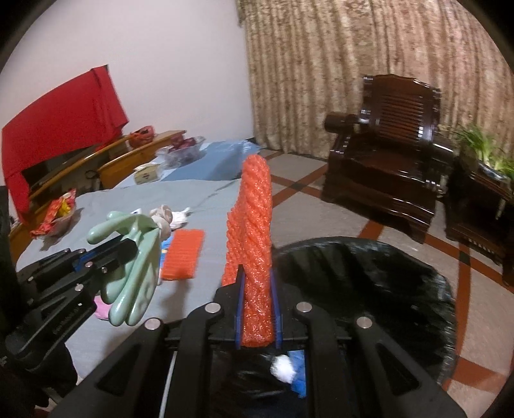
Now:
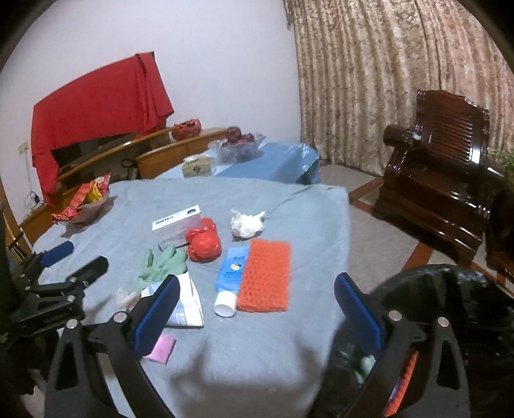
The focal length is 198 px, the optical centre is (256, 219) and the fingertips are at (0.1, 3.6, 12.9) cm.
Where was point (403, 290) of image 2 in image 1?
[288, 260]
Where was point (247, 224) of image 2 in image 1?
[175, 218]
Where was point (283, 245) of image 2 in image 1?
[199, 232]
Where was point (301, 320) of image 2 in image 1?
[201, 283]
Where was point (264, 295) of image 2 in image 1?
[179, 268]
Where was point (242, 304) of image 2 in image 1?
[164, 274]
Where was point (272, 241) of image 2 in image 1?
[190, 230]
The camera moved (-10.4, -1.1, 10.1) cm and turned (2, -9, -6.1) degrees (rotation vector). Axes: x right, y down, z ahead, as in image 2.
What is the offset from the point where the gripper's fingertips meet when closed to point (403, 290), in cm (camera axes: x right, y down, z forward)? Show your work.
Same point in image 1: (288, 260)
Lens distortion: too large to triangulate
Depth ≈ 19.7 cm
Right of the camera ≈ 19.7 cm
Down from the camera ≈ 9.5 cm
Offset = (right, down, depth) - fingertips = (19.7, 9.5, 19.7) - (0.1, 3.6, 12.9) = (19.6, 5.9, 6.8) cm
If I closed now, would that point be between the fingertips? no
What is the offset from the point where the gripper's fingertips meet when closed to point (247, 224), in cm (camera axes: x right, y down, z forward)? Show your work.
Same point in image 1: (175, 218)
Lens distortion: too large to triangulate
Depth ≈ 35.3 cm
Right of the camera = (x - centre x) × depth / focal length = (247 - 256) × 35.3 / 198 = -1.6 cm
Down from the camera = (y - centre y) × depth / focal length = (224 - 219) × 35.3 / 198 = 0.9 cm
Offset = (right, down, depth) - fingertips = (-1.6, 0.9, 35.3) - (0.1, 3.6, 12.9) = (-1.7, -2.7, 22.4) cm
If I closed now, would that point be between the fingertips? no
